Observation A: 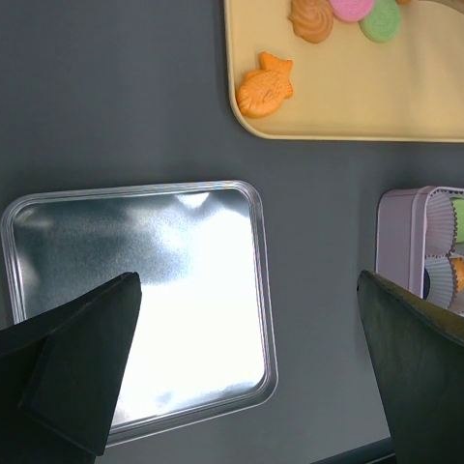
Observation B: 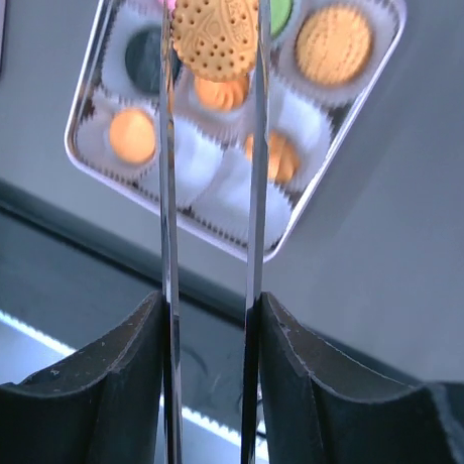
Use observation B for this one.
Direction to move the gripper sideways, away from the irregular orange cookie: left.
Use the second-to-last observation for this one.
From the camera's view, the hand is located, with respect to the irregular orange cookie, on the left.
